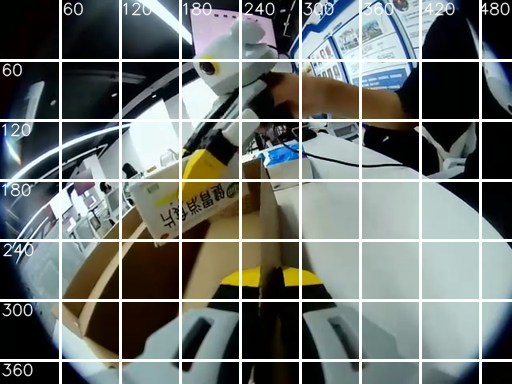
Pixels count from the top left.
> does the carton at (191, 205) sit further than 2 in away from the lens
Yes.
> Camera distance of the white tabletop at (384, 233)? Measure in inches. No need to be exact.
Approx. 7 in.
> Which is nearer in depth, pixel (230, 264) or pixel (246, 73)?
Pixel (246, 73).
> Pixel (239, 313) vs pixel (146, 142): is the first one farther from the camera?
No.
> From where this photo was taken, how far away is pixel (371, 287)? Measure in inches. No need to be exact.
Approx. 5 in.
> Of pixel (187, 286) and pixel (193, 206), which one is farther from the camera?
Pixel (187, 286).
